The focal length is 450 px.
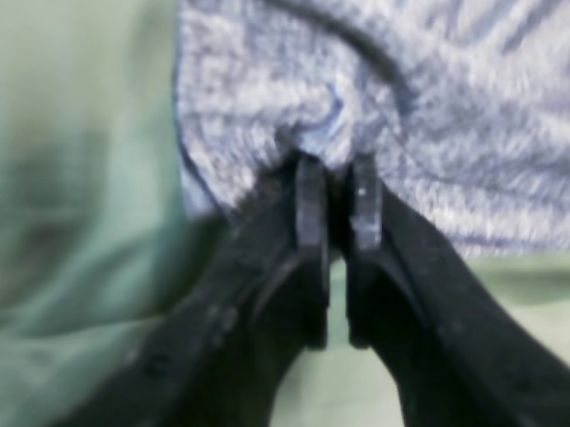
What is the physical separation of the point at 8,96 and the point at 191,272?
8.0cm

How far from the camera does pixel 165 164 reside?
0.16m

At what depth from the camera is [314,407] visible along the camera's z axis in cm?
16.1

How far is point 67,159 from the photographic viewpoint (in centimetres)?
15.5

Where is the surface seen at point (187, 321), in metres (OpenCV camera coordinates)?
(-0.015, 0.017, 0.072)

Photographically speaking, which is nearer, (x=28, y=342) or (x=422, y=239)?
(x=422, y=239)

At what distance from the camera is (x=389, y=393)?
0.542 feet

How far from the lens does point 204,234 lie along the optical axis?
0.521ft

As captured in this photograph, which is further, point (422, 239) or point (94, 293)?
point (94, 293)

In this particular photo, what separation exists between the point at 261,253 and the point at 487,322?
42 millimetres

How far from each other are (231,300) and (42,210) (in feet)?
0.34

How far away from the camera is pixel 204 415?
6.4 centimetres

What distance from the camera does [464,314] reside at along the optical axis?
6.6 cm

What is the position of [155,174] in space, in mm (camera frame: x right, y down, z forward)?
(-43, -13, 158)

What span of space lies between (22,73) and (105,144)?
0.03 metres

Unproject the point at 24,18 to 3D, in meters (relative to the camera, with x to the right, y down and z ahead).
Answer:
(-0.083, -0.063, 0.157)

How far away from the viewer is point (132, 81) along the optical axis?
16.0 cm

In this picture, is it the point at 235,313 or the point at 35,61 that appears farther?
the point at 35,61

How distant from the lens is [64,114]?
156mm

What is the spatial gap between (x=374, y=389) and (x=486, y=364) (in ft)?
0.38

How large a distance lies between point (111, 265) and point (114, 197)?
0.87 inches
